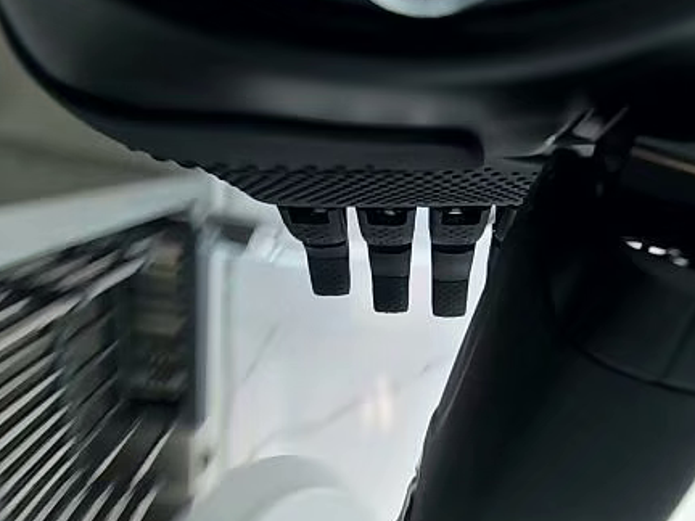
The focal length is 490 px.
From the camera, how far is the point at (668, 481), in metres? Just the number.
0.056
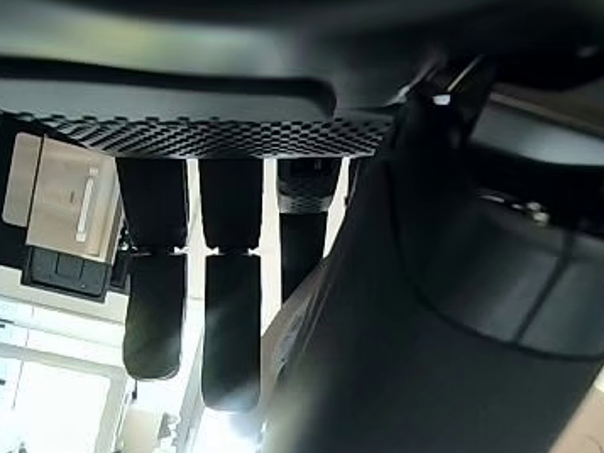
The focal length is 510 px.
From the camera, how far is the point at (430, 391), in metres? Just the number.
0.065
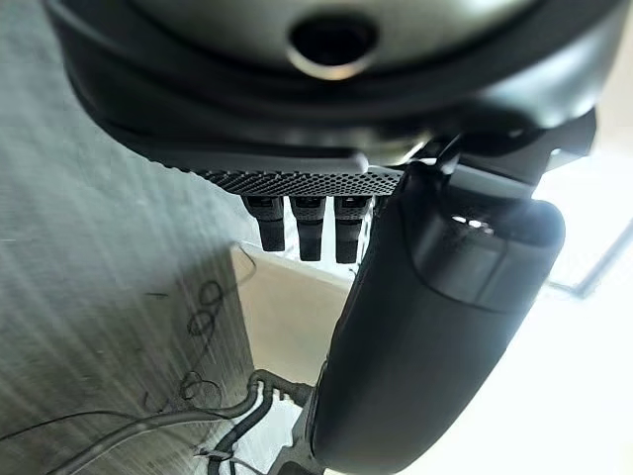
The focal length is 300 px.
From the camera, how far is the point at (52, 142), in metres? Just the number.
0.595
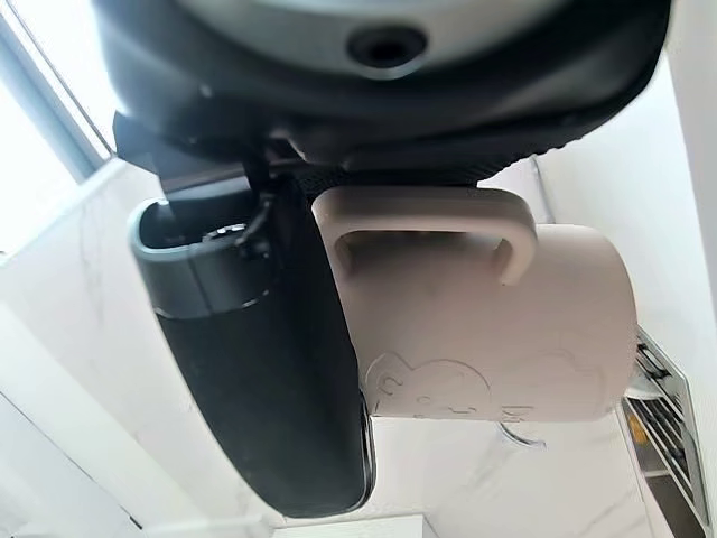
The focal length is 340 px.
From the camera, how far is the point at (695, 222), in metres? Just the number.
0.253
